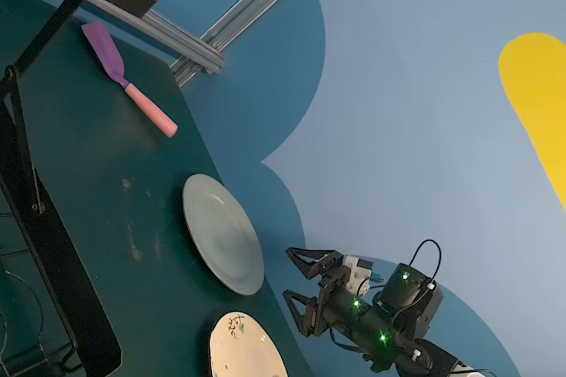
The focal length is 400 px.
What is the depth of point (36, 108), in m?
0.48
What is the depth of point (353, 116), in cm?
78.4
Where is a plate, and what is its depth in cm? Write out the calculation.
Location: (223, 235)
Edges: (193, 175), (253, 293)
Apparent size = √((253 − 193)² + (293 − 175)²) = 132 px
True size ≈ 22.0 cm
Distance = focal length × true size ÷ apparent size = 400 × 22.0 ÷ 132 = 66.7 cm
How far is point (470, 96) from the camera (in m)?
0.70
